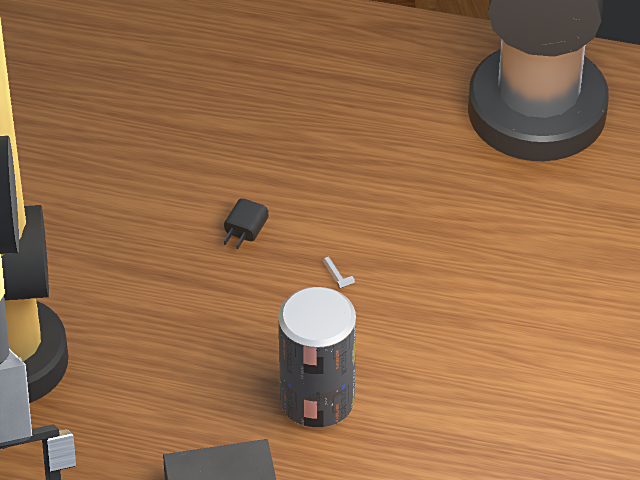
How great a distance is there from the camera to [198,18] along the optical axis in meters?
2.595

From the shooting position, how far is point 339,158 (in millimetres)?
2468

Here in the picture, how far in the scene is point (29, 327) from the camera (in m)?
2.238

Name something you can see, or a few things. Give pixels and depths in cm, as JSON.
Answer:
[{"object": "charger", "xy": [245, 221], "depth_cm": 238.8}]

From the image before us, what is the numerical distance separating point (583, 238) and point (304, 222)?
0.858 ft

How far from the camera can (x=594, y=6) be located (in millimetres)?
2314

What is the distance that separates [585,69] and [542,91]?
3.44 inches

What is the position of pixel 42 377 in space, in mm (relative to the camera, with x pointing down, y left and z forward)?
(121, 244, 2256)

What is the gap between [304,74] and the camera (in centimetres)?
254.2

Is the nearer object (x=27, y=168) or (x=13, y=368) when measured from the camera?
(x=13, y=368)

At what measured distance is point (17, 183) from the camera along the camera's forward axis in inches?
83.52

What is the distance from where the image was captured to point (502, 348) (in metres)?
2.314

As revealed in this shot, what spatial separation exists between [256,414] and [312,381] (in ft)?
0.289

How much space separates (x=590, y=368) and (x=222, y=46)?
0.532 m

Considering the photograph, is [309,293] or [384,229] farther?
[384,229]

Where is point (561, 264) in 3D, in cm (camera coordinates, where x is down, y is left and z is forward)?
(2.3, -22.4, 238.0)

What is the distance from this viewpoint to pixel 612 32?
3663mm

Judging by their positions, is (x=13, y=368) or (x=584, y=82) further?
(x=584, y=82)
